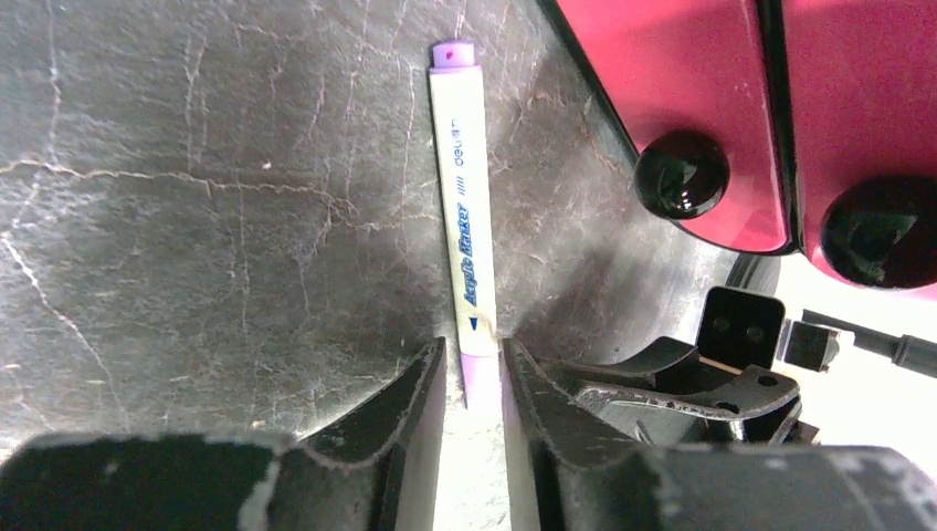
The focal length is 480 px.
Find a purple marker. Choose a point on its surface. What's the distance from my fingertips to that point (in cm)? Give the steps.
Where the fingertips would meet: pixel (469, 327), depth ≈ 14.9 cm
Purple marker: pixel (456, 93), depth ≈ 11.7 cm
Forward = object depth − fingertip depth = 11.7 − 14.9 = -3.2 cm
Right of the fingertips ≈ -0.3 cm
Down from the fingertips ≈ -6.1 cm
Distance = √(forward² + right² + down²) = √((-3.2)² + (-0.3)² + (-6.1)²) = 6.9 cm
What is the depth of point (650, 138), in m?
0.174
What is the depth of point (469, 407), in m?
0.174
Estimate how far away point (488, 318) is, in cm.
15.2
